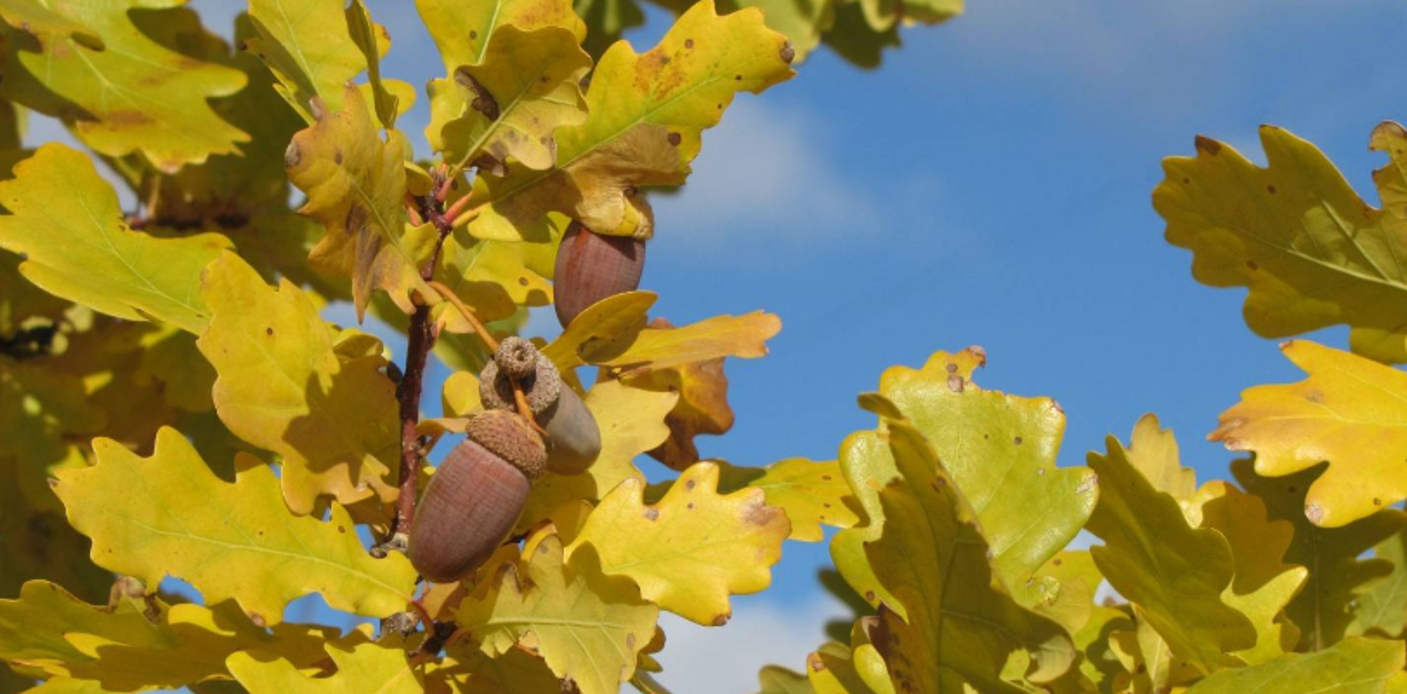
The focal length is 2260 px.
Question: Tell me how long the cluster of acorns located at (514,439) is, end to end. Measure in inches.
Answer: 2.5

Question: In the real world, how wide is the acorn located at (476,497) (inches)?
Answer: 0.6

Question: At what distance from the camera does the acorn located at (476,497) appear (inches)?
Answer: 14.1

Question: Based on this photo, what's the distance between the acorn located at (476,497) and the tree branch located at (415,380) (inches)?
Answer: 1.3

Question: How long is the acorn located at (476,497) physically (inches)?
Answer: 1.2

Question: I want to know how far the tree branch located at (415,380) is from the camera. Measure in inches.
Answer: 15.1

